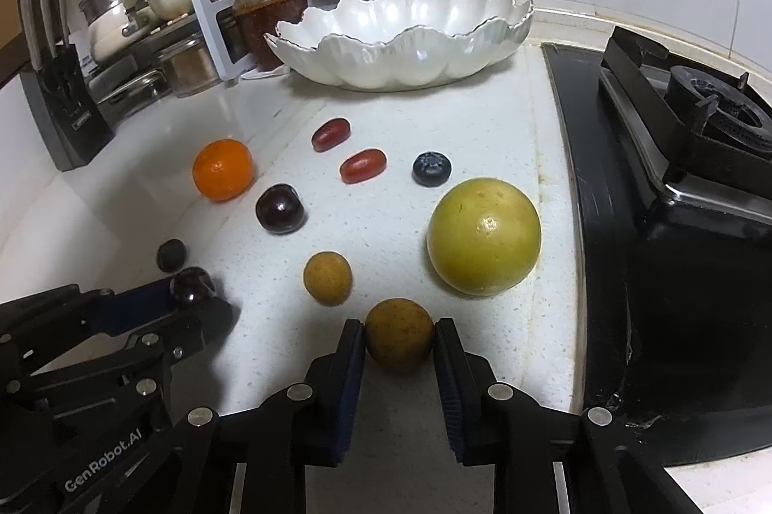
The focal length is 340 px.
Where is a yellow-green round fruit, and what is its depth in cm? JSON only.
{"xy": [482, 233], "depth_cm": 11.8}
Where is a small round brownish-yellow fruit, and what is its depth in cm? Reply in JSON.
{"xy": [398, 324], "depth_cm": 11.2}
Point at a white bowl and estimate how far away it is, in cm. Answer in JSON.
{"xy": [398, 41], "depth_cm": 21.1}
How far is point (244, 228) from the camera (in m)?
0.194
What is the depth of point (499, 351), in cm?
12.5
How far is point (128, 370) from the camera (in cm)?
7.5
